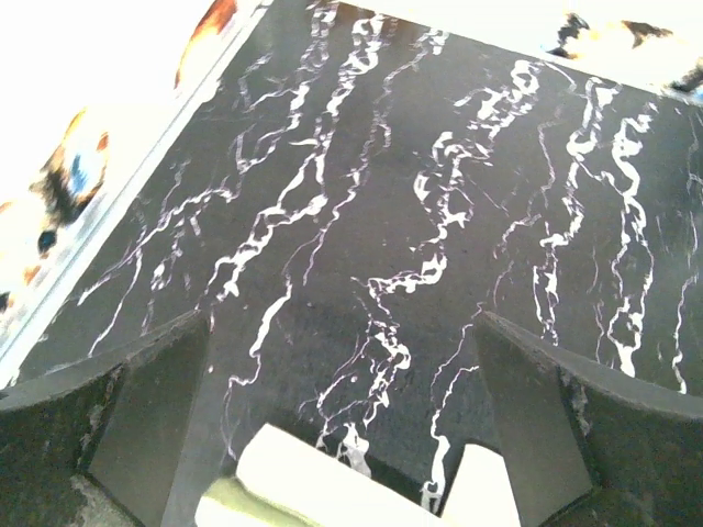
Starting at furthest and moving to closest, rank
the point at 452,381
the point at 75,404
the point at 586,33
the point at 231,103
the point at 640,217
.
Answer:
the point at 586,33, the point at 231,103, the point at 640,217, the point at 452,381, the point at 75,404

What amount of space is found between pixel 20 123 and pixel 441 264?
32.2cm

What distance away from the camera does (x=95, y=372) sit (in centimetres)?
9.0

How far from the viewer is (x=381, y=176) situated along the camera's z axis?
0.36 meters

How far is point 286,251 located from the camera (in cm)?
33.4

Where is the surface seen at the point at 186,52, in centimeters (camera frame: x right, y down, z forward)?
(-16.4, -22.6, 44.7)

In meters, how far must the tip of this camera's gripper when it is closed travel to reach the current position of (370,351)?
0.16

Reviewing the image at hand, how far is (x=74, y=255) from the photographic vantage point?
1.126ft

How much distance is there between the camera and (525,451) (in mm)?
109

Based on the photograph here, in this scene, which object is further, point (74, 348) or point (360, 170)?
point (360, 170)

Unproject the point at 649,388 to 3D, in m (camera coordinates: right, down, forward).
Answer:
(0.059, 0.023, 0.082)

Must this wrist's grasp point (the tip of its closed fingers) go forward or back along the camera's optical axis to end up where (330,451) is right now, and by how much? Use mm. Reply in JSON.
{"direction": "forward", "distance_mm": 128}

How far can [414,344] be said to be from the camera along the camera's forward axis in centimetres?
30.7

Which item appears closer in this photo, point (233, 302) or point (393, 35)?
point (233, 302)

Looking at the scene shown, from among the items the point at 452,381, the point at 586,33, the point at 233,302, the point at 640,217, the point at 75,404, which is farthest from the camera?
the point at 586,33

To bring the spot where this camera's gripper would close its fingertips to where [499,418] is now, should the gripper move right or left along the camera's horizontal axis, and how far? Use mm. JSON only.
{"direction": "right", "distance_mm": 47}

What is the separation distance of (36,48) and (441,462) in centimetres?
39.0

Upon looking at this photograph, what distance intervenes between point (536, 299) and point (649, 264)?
0.332ft

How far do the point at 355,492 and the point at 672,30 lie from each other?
0.48m

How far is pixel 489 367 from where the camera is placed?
137mm

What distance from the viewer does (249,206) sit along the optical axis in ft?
1.15

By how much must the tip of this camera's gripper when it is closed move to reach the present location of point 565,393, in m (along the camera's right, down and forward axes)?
(0.047, 0.008, -0.060)

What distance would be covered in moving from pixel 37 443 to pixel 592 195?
40.1 centimetres

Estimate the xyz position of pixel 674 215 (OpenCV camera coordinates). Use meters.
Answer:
(0.277, -0.043, 0.355)

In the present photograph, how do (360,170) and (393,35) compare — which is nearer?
(360,170)

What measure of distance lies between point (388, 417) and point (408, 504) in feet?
0.18

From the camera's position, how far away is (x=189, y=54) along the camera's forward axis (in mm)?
450
